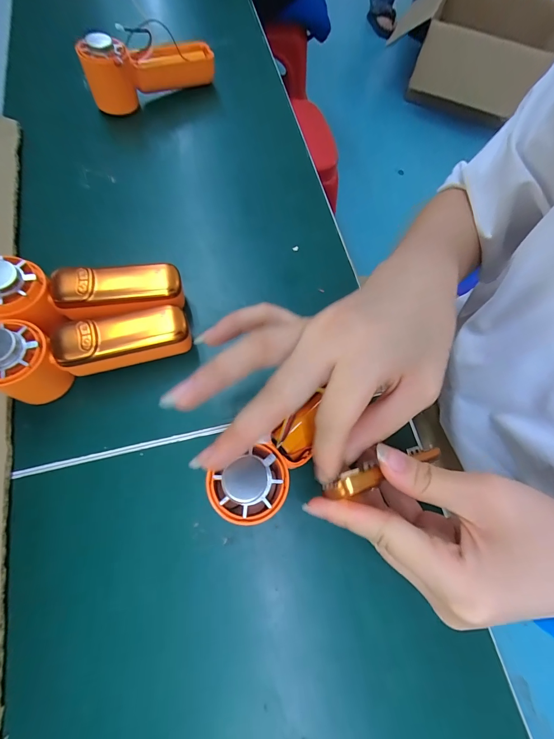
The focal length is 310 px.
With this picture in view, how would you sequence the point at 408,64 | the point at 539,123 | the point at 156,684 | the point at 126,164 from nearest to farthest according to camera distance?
the point at 156,684 < the point at 539,123 < the point at 126,164 < the point at 408,64

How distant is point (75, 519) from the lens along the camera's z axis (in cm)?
20.0

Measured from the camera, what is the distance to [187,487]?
21.1 centimetres

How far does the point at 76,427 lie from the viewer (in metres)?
0.22

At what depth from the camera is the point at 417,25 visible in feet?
4.36

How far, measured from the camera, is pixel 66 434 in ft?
0.71

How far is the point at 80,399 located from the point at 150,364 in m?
0.05

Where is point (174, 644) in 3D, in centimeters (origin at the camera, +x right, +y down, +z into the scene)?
(-5.8, 15.6, 17.9)

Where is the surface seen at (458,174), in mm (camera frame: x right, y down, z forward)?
(162, -174, 281)

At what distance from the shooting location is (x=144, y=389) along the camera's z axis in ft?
0.74

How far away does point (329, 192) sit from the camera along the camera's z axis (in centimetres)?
81.6

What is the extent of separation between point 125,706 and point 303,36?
1593mm

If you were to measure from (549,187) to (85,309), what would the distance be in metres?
0.32

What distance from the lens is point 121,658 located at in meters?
0.17

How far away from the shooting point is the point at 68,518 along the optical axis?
7.85 inches

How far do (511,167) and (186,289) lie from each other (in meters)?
0.25

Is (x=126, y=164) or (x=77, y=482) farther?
(x=126, y=164)

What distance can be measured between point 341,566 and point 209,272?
0.782ft

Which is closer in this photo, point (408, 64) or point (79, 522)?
point (79, 522)

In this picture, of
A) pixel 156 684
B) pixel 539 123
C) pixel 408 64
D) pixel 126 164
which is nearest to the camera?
pixel 156 684

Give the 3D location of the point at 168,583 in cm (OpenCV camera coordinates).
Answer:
(-6.6, 13.0, 19.1)

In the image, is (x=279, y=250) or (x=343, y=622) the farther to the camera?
(x=279, y=250)

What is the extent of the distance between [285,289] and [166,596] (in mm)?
230
